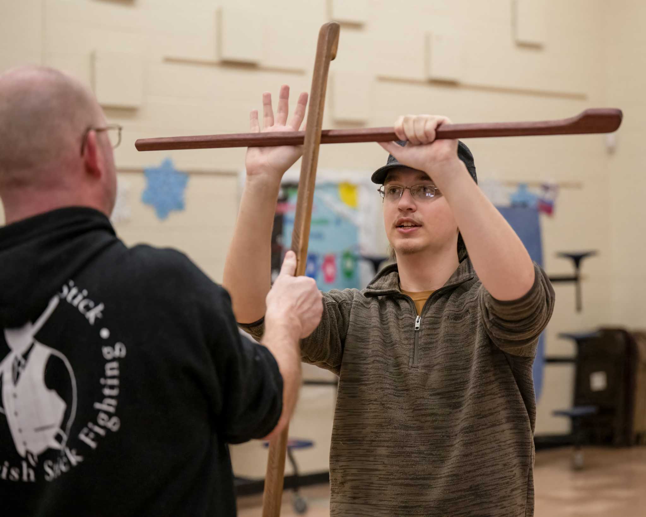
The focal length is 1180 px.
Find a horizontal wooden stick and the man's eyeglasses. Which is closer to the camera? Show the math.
Horizontal wooden stick: at (386, 135), depth ≈ 222.5 cm
Man's eyeglasses: at (413, 189), depth ≈ 246.6 cm
Compare the depths: 222.5 < 246.6
Closer: horizontal wooden stick
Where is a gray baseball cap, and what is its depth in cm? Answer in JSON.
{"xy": [395, 163], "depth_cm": 246.2}
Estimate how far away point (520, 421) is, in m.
2.305
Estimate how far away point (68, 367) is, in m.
1.902
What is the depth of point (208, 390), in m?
1.934
